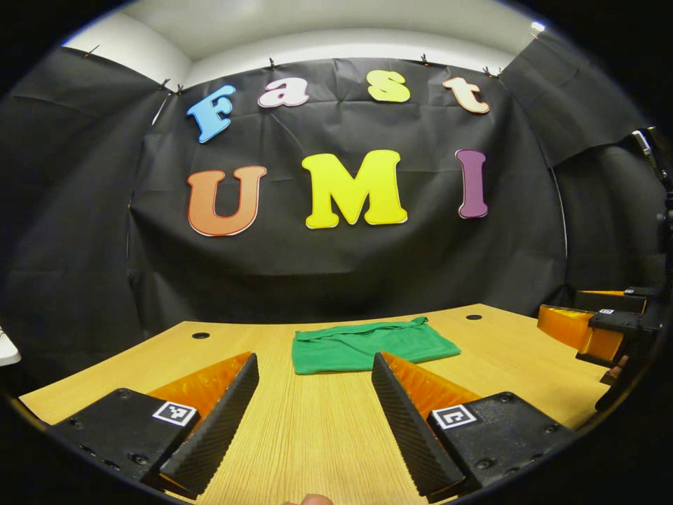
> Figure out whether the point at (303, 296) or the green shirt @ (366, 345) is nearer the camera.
green shirt @ (366, 345)
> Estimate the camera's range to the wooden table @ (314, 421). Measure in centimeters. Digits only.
21
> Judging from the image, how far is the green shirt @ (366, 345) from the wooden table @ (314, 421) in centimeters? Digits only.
25
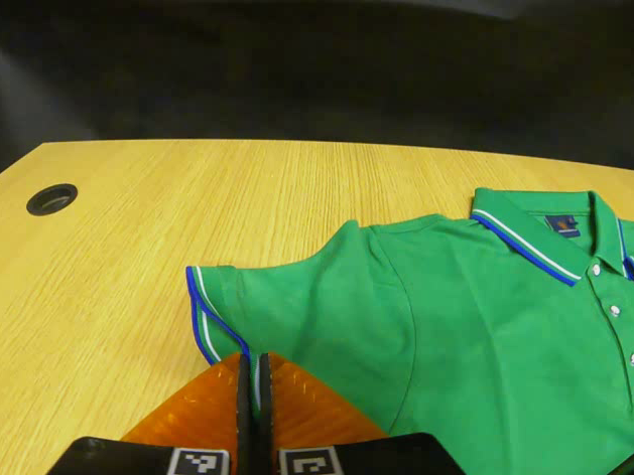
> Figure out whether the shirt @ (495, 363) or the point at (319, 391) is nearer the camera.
point at (319, 391)
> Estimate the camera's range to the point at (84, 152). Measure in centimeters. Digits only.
29
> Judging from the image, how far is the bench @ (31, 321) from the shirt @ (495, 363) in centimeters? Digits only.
27
